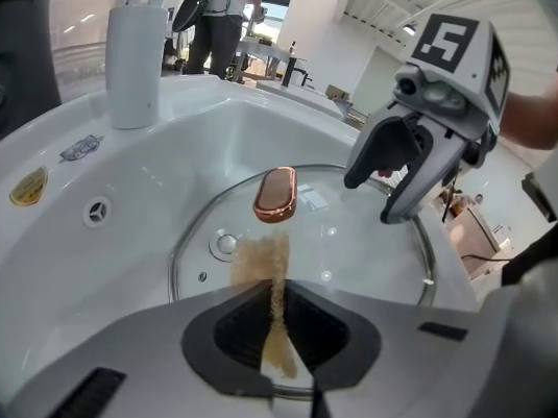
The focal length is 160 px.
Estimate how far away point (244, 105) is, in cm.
27.4
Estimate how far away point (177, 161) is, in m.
0.172
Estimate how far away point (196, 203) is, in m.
0.236
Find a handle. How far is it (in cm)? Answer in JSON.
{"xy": [276, 195], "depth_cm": 13.0}
